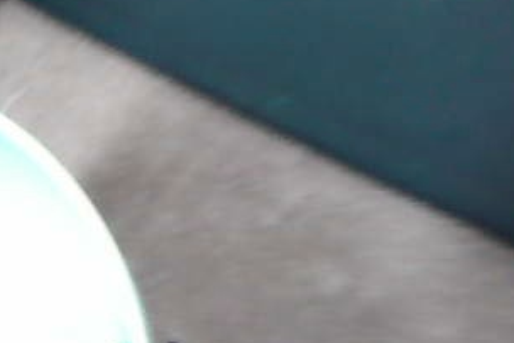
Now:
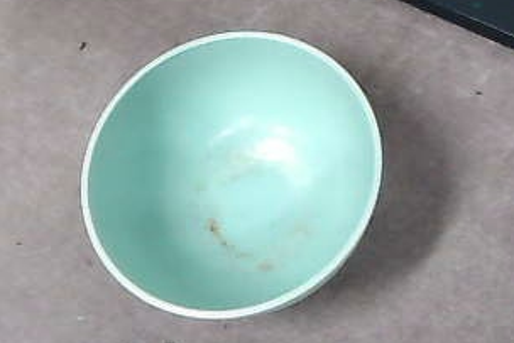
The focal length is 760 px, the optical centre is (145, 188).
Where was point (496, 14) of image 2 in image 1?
[304, 113]
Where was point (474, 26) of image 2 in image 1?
[278, 128]
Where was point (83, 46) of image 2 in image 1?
out of view
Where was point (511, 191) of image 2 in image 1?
out of view
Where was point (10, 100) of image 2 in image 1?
out of view
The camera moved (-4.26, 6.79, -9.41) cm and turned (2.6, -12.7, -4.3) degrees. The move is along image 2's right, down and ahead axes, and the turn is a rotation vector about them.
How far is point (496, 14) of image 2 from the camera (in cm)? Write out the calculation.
Match in image 1: (304, 113)
Lens distortion: small
Corrected for the turn = (304, 113) rotated by (-2.6, 12.7, 4.3) degrees = (495, 163)
Disparity in y = 163 − 14 = 149 px
Pixels from centre = 163 − 188 = -25 px
Depth = (focal length × move down − pixels from centre × move ahead) / disparity = (760 × 6.79 − (-25) × (-9.41)) / 149 = (5160.4 − 235.25) / 149 = 4925.15 / 149 = 33.1 cm
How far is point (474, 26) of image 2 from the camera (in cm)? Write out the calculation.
Match in image 1: (278, 128)
Lens distortion: small
Corrected for the turn = (278, 128) rotated by (-2.6, 12.7, 4.3) degrees = (464, 177)
Disparity in y = 177 − 26 = 151 px
Pixels from centre = 177 − 188 = -11 px
Depth = (focal length × move down − pixels from centre × move ahead) / disparity = (760 × 6.79 − (-11) × (-9.41)) / 151 = (5160.4 − 103.51) / 151 = 5056.89 / 151 = 33.5 cm
